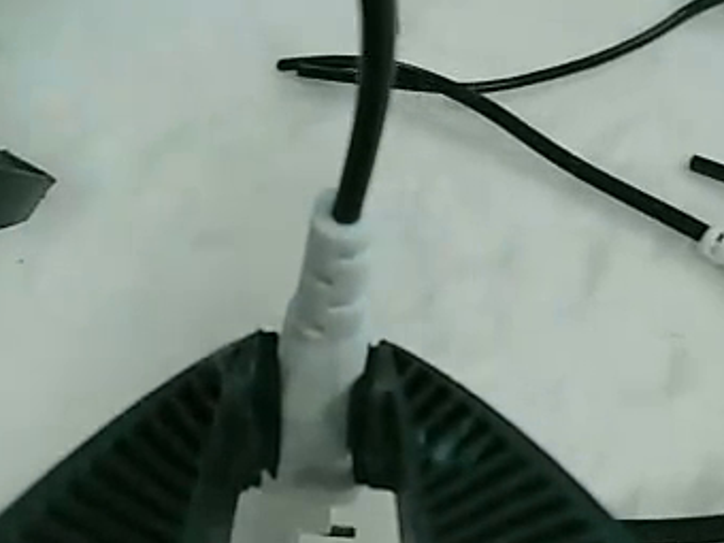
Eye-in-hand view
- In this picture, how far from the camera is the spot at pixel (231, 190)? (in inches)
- 9.8 in
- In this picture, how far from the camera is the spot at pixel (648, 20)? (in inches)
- 10.8 in
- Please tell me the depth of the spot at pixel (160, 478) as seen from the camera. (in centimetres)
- 10.2 cm
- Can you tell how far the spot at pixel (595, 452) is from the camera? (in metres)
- 0.207 m
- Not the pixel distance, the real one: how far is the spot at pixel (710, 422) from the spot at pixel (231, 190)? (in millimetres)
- 127 mm
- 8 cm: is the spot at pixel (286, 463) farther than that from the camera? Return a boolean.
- True
